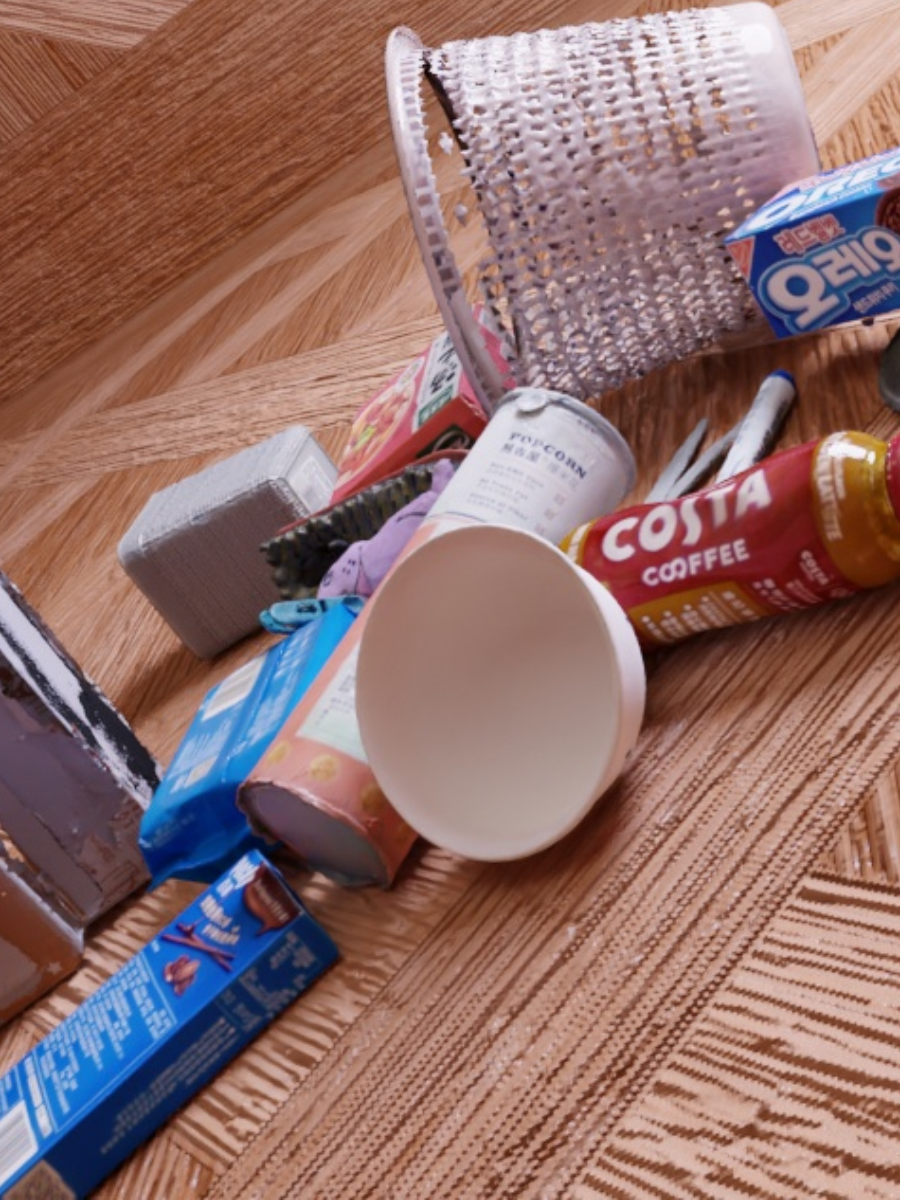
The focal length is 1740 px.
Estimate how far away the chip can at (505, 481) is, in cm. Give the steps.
Opposite edges: (600, 414), (297, 859)
Actual size across the view: about 22.1 cm
Size in the image = sqrt((600 - 297)^2 + (859 - 414)^2) = 538 px
Depth = focal length * actual size / size in the image = 1740 * 22.1 / 538 = 71.5 cm
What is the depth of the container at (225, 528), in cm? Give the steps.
Opposite edges: (149, 602), (329, 458)
Actual size across the view: about 13.9 cm
Size in the image = sqrt((329 - 149)^2 + (602 - 458)^2) = 231 px
Depth = focal length * actual size / size in the image = 1740 * 13.9 / 231 = 104.7 cm
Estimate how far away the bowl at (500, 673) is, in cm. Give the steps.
Opposite edges: (500, 524), (500, 862)
Actual size across the view: about 12.3 cm
Size in the image = 862 - 524 = 338 px
Depth = focal length * actual size / size in the image = 1740 * 12.3 / 338 = 63.3 cm
